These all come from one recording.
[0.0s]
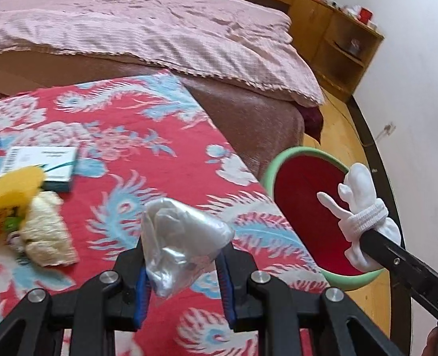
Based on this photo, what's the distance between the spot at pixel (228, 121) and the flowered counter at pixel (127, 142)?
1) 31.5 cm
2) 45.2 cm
2
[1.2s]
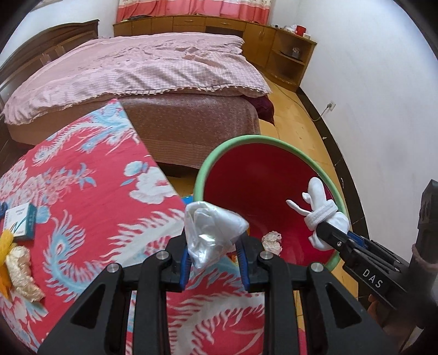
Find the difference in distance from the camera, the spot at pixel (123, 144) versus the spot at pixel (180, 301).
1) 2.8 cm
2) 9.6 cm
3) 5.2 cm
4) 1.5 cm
2
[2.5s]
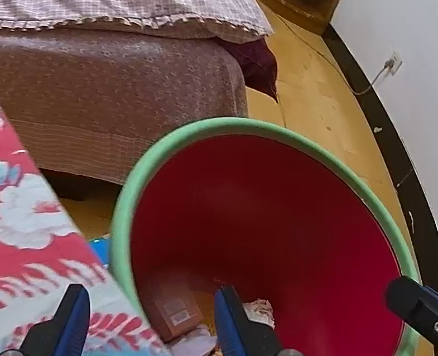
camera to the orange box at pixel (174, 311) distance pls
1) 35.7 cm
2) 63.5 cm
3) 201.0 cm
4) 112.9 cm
1
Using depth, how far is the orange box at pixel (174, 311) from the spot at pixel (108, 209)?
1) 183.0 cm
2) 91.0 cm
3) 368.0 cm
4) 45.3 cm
4
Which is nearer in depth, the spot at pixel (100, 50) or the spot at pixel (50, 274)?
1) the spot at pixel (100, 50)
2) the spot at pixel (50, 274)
2
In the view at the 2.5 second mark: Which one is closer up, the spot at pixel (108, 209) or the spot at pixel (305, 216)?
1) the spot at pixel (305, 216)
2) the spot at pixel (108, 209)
1
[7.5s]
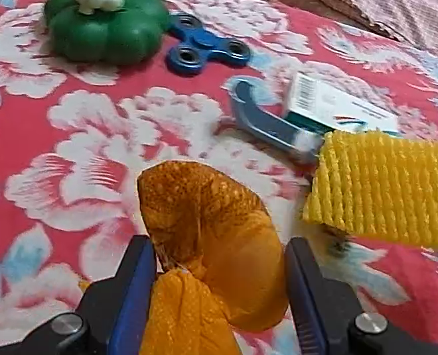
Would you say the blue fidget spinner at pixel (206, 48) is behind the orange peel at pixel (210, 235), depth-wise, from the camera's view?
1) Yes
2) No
1
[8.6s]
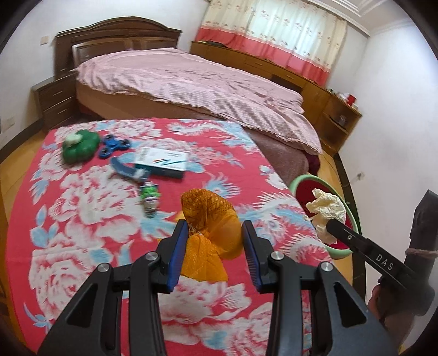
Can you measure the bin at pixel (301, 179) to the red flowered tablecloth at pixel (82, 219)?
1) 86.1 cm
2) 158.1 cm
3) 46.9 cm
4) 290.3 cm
3
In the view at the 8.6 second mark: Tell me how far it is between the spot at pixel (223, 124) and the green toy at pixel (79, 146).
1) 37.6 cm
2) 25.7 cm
1
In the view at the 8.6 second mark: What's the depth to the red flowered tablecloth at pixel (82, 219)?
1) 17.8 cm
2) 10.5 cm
1
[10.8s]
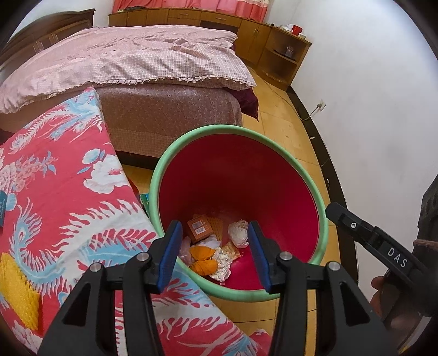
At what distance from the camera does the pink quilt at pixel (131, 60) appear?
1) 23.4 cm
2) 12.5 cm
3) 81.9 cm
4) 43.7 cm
4
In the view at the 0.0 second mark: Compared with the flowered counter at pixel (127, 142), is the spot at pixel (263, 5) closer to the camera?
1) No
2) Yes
1
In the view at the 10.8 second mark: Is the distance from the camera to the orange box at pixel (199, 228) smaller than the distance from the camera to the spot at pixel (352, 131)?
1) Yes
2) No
1
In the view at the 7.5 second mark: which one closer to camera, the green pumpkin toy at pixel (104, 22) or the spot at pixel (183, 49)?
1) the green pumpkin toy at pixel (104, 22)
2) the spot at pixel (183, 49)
1
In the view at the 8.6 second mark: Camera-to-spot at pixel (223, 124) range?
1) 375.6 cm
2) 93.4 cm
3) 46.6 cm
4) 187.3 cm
3
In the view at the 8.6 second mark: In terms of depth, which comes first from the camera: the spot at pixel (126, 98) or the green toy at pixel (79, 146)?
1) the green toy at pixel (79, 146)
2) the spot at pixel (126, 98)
1
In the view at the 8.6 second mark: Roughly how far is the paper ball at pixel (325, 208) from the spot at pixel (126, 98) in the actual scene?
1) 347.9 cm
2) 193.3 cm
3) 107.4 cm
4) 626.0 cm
3
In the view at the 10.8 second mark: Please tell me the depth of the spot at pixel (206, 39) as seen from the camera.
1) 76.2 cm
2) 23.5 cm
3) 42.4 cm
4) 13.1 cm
1
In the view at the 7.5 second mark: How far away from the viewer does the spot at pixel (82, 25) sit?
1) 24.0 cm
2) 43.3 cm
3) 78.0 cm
1
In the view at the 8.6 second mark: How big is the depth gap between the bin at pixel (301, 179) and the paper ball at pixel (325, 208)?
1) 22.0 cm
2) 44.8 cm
1
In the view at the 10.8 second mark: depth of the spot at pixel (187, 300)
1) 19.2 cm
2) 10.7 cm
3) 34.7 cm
2
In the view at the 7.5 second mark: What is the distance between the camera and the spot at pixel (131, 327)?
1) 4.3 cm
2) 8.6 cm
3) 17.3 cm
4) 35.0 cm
2
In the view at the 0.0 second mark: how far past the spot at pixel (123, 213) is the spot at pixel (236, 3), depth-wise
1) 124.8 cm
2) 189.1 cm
1
